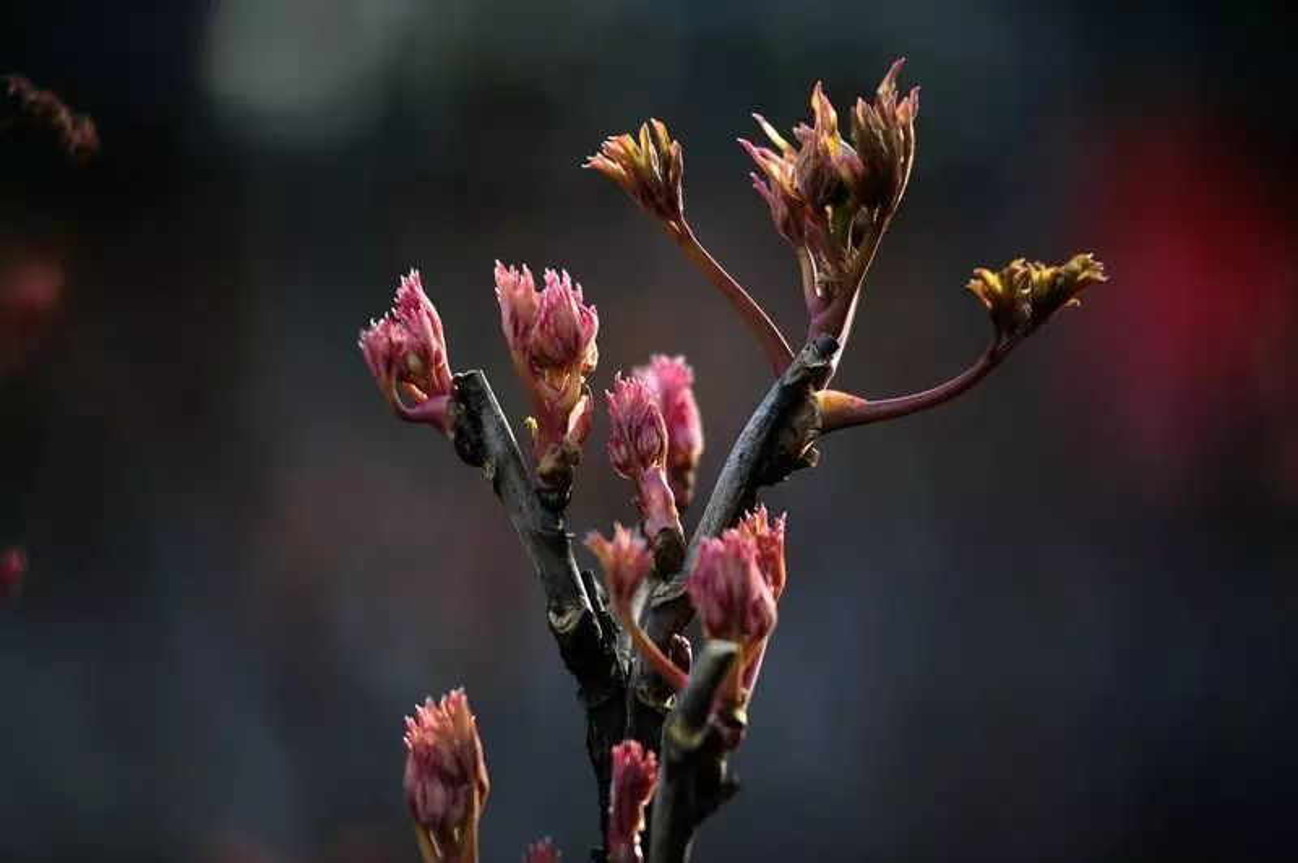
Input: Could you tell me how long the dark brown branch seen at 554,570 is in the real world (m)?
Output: 0.09 m.
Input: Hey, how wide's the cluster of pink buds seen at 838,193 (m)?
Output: 0.03 m.
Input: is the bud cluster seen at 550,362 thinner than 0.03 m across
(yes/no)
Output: Yes.
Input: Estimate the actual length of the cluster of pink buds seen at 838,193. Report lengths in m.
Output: 0.06 m.
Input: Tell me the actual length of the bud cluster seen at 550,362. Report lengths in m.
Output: 0.04 m.
